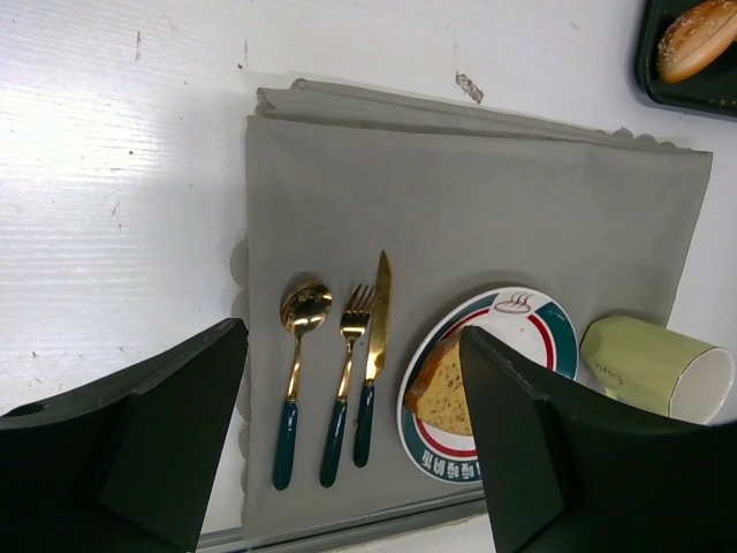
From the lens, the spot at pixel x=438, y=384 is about 14.6 inches away.
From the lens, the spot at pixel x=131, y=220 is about 11.6 inches away.
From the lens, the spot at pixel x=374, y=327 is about 14.9 inches away.
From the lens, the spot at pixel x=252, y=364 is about 13.4 inches away.
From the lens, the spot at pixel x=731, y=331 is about 23.3 inches away.
